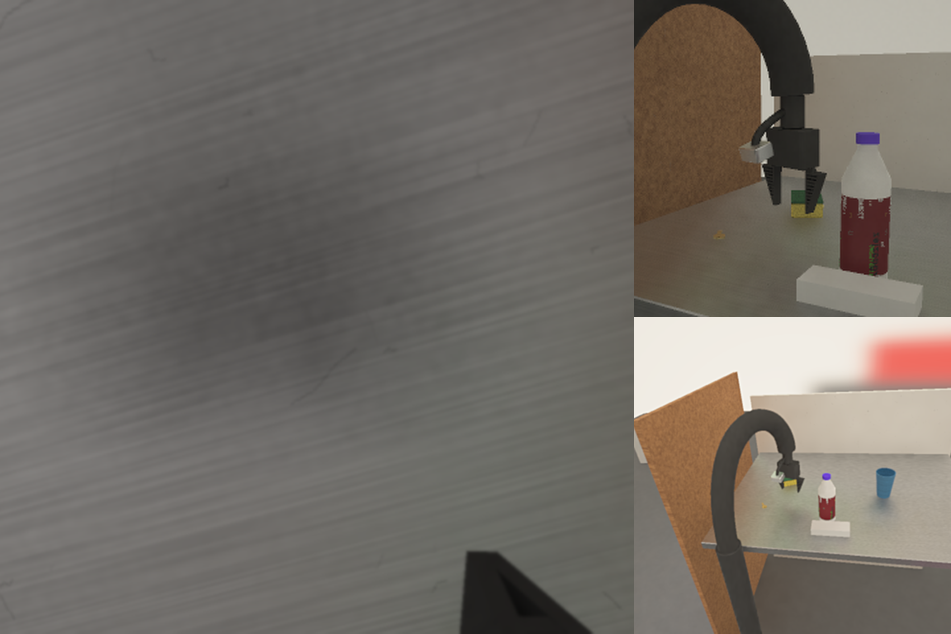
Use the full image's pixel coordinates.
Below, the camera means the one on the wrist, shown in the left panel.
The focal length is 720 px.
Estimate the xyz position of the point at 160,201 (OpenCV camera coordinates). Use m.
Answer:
(-0.030, -0.022, 0.137)

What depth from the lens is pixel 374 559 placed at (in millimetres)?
160

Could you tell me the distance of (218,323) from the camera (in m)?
0.144

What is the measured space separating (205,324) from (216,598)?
0.064 metres

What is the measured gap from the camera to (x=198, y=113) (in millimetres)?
132

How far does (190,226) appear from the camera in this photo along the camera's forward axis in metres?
0.138

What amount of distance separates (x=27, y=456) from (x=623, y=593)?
13.4 centimetres

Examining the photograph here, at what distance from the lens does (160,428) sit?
15.0 cm

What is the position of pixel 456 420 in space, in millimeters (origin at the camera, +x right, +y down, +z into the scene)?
(29, 22, 152)

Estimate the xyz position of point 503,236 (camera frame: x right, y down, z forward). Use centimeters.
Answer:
(3.6, -1.5, 14.1)

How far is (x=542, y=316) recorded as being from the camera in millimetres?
146

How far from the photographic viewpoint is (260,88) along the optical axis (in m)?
0.132

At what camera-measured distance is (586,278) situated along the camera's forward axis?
14.4 cm

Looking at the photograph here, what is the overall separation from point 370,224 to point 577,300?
0.044 meters

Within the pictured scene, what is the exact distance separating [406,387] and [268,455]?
1.27 inches

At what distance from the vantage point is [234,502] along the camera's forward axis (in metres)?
0.155
